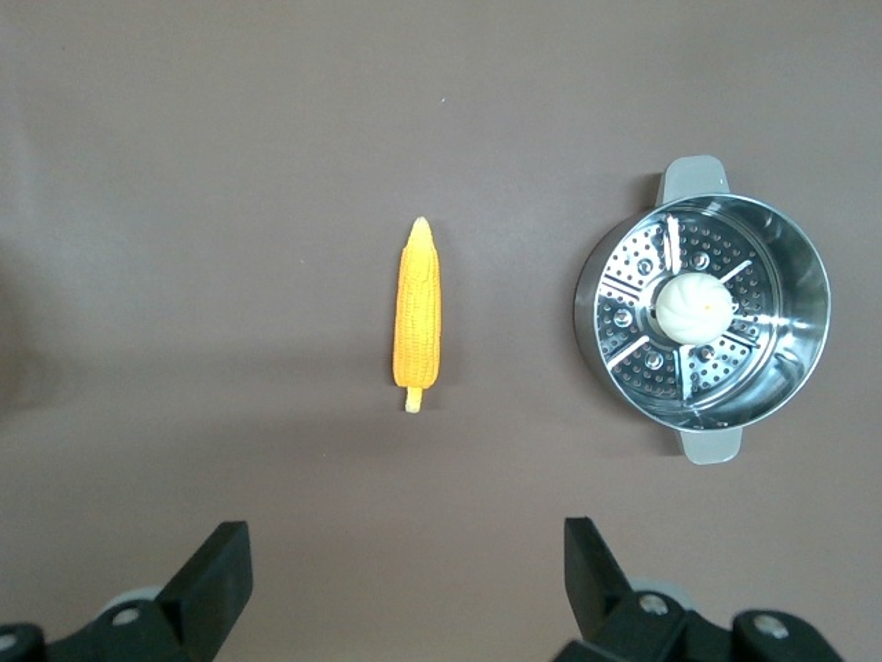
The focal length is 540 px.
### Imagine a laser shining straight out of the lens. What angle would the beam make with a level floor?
85 degrees.

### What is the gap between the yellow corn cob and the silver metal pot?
143 millimetres.

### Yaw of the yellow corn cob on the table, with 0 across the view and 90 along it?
90 degrees.

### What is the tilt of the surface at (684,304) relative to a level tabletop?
20 degrees.

